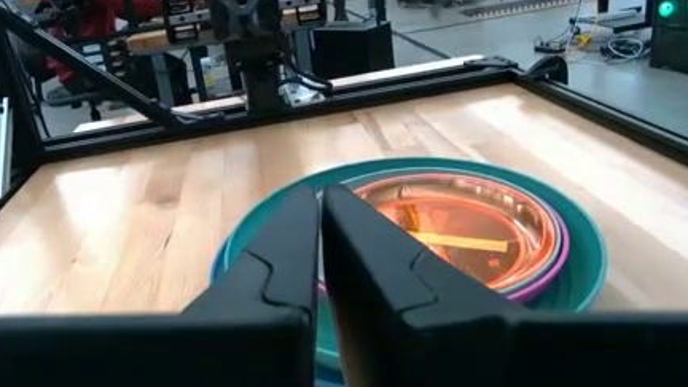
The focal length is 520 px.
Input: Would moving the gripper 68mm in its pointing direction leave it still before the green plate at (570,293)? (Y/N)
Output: Y
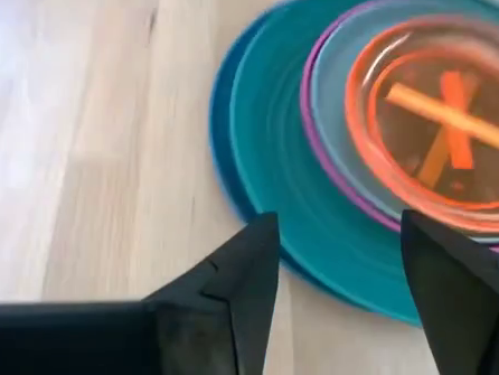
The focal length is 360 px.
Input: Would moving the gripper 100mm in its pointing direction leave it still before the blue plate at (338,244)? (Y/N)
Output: N
